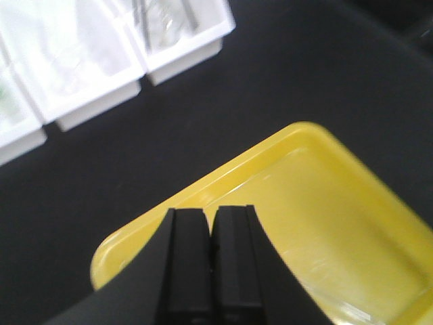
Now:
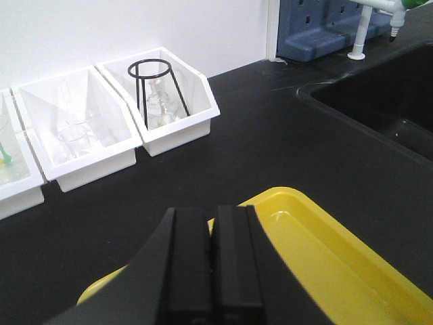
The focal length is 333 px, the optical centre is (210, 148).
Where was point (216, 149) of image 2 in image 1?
[228, 73]
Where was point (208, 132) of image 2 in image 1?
[219, 50]
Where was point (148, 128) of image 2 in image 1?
[149, 51]
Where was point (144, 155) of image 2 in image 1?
[147, 84]
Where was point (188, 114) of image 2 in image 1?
[194, 29]
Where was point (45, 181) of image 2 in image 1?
[42, 123]
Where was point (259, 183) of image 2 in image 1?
[276, 115]
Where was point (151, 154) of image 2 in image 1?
[155, 83]
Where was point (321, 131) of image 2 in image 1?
[349, 45]
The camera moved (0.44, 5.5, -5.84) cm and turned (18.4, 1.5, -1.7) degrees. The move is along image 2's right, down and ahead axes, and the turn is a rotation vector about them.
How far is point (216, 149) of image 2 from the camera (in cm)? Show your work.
In image 1: (228, 73)
Lens distortion: small
With the camera's turn undone = (228, 73) rotated by (-18.4, -1.5, 1.7) degrees = (220, 182)
Shift in y = 182 − 149 = 33 px
Pixels from centre = 182 − 148 = 34 px
Depth = (focal length × move down − pixels from centre × move ahead) ÷ shift = (333 × 5.5 − 34 × (-5.84)) ÷ 33 = (1831.5 − (-198.56)) ÷ 33 = 2030.06 ÷ 33 = 61.5 cm
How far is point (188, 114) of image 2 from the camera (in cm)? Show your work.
In image 1: (194, 29)
Lens distortion: small
With the camera's turn undone = (194, 29) rotated by (-18.4, -1.5, 1.7) degrees = (188, 140)
Shift in y = 140 − 114 = 26 px
Pixels from centre = 140 − 148 = -8 px
Depth = (focal length × move down − pixels from centre × move ahead) ÷ shift = (333 × 5.5 − (-8) × (-5.84)) ÷ 26 = (1831.5 − 46.72) ÷ 26 = 1784.78 ÷ 26 = 68.6 cm
